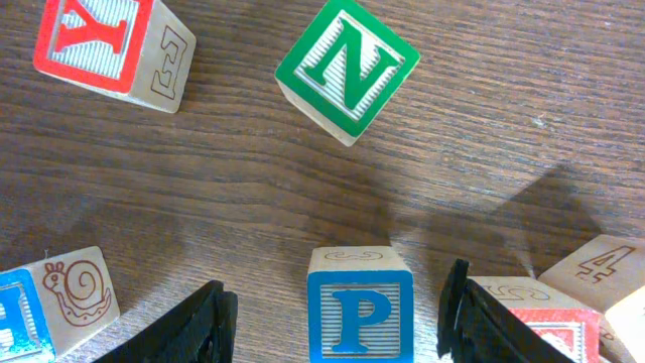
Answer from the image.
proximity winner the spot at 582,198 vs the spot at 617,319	spot at 617,319
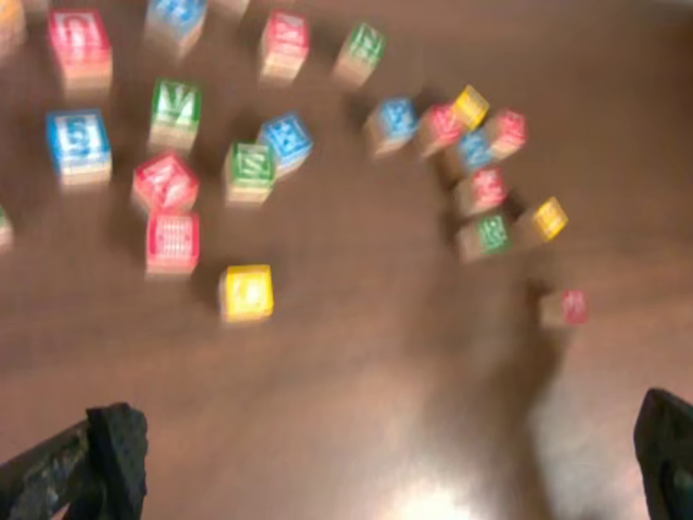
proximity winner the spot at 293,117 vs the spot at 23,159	spot at 23,159
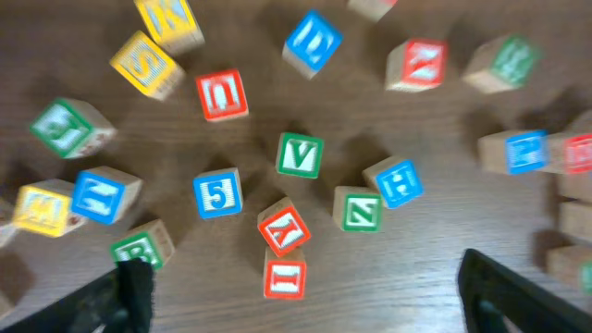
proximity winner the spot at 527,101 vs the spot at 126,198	spot at 126,198
